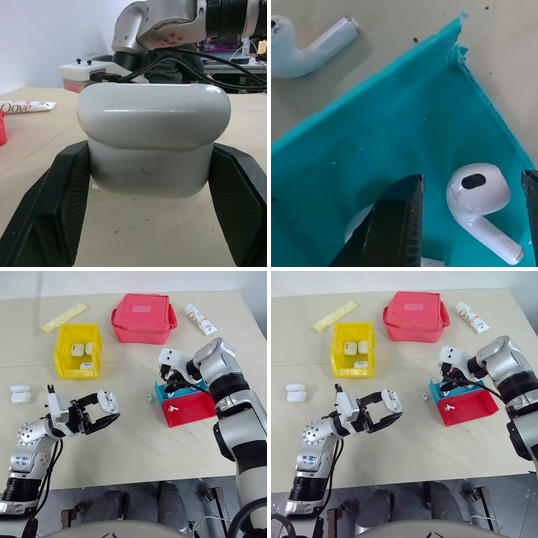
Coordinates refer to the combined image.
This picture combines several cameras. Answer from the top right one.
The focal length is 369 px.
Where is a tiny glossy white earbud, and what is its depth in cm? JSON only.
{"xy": [478, 199], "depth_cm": 12.4}
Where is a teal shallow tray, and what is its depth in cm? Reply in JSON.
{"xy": [301, 209], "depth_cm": 12.3}
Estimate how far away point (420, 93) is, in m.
0.135
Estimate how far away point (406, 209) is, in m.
0.075
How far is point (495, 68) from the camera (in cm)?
15.9
